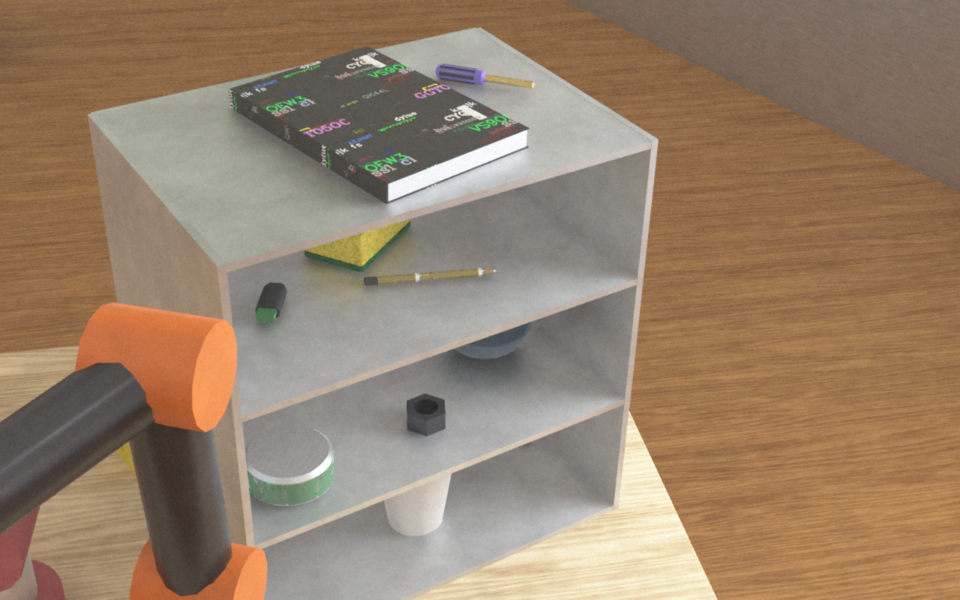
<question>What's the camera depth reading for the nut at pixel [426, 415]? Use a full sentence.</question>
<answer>From the viewpoint of this photo, the nut at pixel [426, 415] is 1.31 metres away.</answer>
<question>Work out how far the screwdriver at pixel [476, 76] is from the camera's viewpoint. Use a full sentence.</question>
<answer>The screwdriver at pixel [476, 76] appears at a camera distance of 1.29 metres.</answer>
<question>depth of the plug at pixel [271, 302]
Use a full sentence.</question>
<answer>From the lens, the plug at pixel [271, 302] is about 1.22 metres away.</answer>
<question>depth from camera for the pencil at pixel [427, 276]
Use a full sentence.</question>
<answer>From the viewpoint of this photo, the pencil at pixel [427, 276] is 1.27 metres away.</answer>
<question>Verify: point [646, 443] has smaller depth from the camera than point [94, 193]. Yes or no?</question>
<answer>Yes</answer>
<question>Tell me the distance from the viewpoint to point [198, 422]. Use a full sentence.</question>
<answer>From where the picture was taken, point [198, 422] is about 0.96 metres away.</answer>
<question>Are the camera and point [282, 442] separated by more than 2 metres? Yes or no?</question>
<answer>No</answer>
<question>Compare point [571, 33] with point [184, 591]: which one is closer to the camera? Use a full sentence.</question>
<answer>In the depth comparison of point [571, 33] and point [184, 591], the closer one is point [184, 591].</answer>
